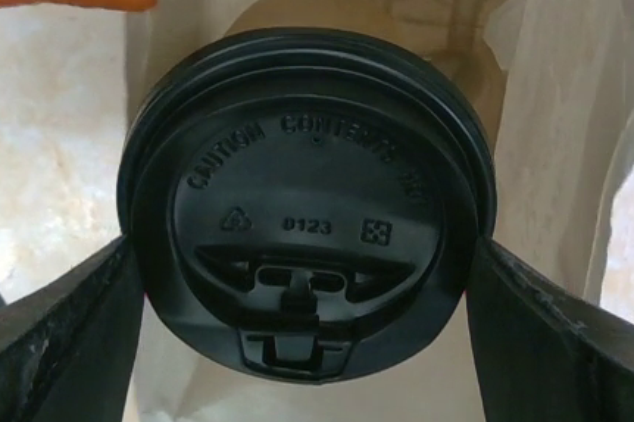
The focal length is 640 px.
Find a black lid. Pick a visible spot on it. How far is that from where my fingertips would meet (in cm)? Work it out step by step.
Where the fingertips would meet: at (308, 245), depth ≈ 14.9 cm
Black lid: at (305, 183), depth ≈ 13.4 cm
Ahead = object depth - fingertip depth = 13.4 - 14.9 = -1.5 cm
Right of the fingertips ≈ 0.0 cm
Down from the fingertips ≈ -1.5 cm
Straight-line distance = √(ahead² + right² + down²) = √((-1.5)² + 0.0² + (-1.5)²) = 2.1 cm
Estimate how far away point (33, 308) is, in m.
0.10
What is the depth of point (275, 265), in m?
0.14
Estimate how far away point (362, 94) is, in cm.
12.4
